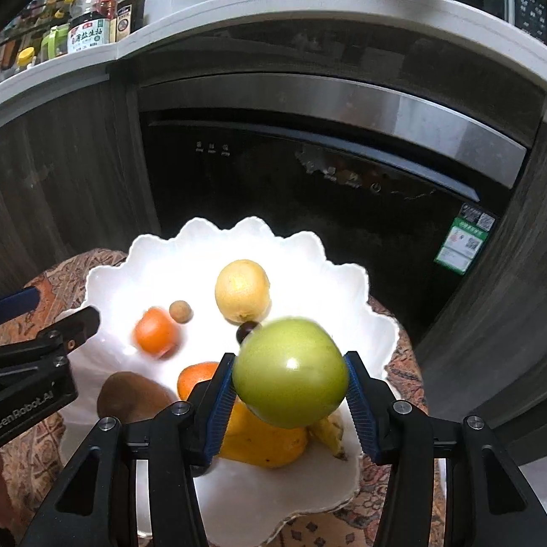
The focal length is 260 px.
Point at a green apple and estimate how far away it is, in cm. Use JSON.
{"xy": [289, 371], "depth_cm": 8.6}
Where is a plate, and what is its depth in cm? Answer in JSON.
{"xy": [247, 504], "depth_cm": 12.6}
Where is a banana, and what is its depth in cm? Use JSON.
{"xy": [329, 430], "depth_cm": 15.0}
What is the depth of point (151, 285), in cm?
24.2
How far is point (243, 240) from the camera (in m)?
0.265
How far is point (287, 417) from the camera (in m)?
0.088
